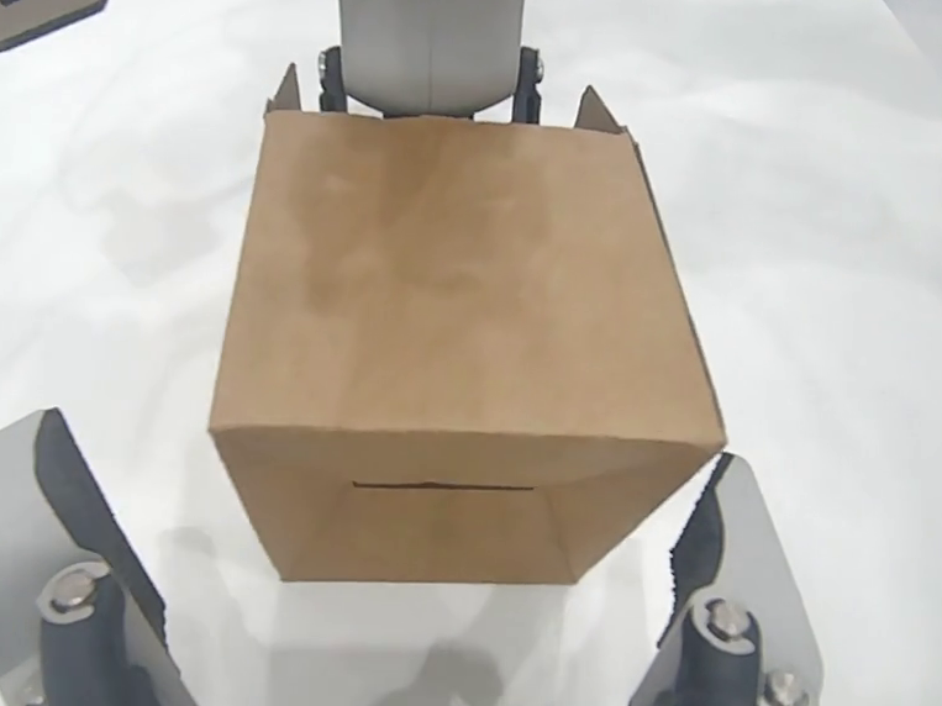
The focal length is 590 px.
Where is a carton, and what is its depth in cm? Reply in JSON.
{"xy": [461, 348], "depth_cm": 9.9}
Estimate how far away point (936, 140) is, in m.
0.30
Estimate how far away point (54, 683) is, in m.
0.07
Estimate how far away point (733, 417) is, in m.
0.19
